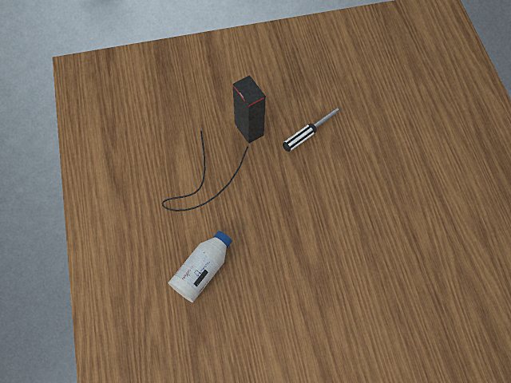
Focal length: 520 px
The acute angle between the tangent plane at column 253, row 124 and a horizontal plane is 90 degrees.
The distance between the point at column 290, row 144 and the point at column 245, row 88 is 144 millimetres.
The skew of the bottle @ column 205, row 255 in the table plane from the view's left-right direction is 54 degrees.
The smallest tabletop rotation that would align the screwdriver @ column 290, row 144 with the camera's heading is 50 degrees.
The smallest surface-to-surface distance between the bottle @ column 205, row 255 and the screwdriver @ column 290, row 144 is 207 millimetres.
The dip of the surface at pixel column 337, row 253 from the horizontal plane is 0 degrees.
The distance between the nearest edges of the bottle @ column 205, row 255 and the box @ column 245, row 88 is 193 millimetres.
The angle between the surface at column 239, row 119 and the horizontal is 90 degrees.
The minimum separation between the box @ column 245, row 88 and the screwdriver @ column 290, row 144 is 41 millimetres.
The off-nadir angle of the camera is 25 degrees.
